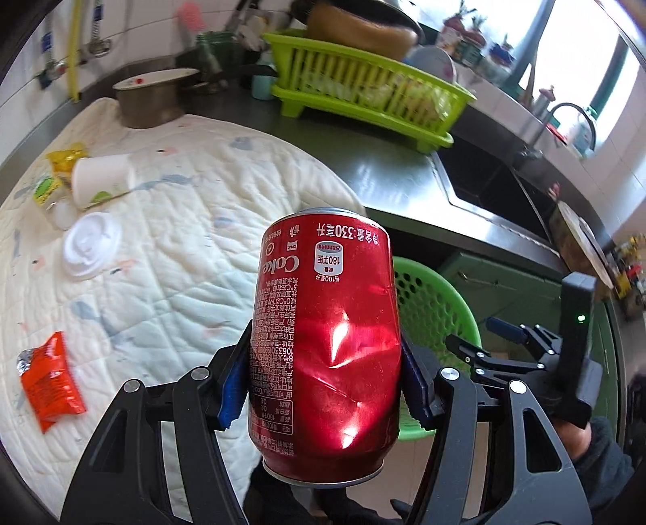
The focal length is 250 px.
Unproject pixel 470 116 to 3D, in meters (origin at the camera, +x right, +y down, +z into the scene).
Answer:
(0.469, -0.470, 0.605)

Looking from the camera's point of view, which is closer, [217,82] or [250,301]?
[250,301]

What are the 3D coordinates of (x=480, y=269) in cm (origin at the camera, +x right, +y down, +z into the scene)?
(32.0, 1.8, 44.5)

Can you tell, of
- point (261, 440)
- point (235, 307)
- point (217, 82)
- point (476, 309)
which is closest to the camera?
point (261, 440)

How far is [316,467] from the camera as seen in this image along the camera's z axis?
0.062 m

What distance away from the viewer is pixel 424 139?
1.453 ft

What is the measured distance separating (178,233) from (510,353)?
1.584m

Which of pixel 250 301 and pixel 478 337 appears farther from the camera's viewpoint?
pixel 478 337

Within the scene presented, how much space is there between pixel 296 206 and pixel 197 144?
20.3cm

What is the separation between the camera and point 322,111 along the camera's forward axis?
493 millimetres

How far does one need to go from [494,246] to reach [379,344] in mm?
421

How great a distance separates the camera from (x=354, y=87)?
379 millimetres

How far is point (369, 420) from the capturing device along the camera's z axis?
0.231ft

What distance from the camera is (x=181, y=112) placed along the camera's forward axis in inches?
14.61

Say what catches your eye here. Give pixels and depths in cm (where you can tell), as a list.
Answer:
- white cup (101,178)
- white quilt (182,226): 24.4 cm
- white lid (91,250)
- basket (436,307): 40.2 cm
- dented red can (323,335): 7.9 cm
- orange wrapper (49,380)

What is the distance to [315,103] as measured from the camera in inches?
15.94

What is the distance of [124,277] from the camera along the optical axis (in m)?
0.197

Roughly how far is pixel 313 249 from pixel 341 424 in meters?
0.062
